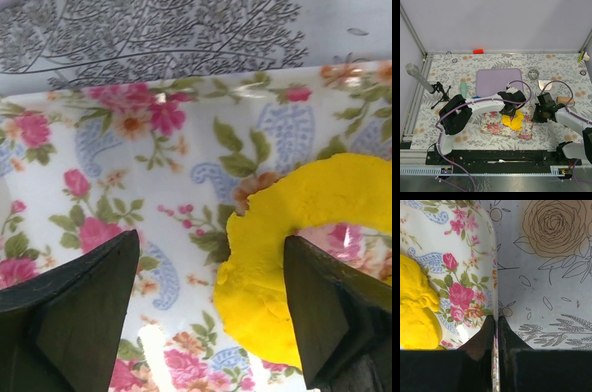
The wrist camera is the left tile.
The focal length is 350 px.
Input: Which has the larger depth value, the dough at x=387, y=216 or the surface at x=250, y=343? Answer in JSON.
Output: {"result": "surface at x=250, y=343"}
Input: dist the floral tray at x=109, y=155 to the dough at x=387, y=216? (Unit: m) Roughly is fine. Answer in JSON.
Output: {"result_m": 0.12}
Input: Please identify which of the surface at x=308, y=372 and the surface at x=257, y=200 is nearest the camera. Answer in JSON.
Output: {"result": "surface at x=308, y=372"}
